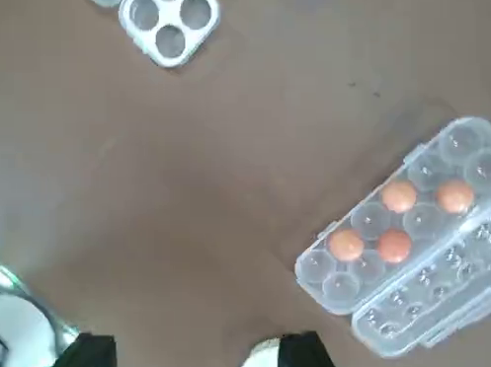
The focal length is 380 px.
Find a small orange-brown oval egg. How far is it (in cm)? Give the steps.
Position in the image: (393, 245)
Endpoints: (389, 262), (398, 230)
Size in the image = √((398 − 389)² + (262 − 230)²) = 33 px
True size ≈ 4.4 cm
Distance from the camera = focal length × true size ÷ size in the image = 380 × 4.4 ÷ 33 = 50.7 cm
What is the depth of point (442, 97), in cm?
47.9
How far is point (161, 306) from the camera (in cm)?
61.8
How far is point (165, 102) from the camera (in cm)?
52.7
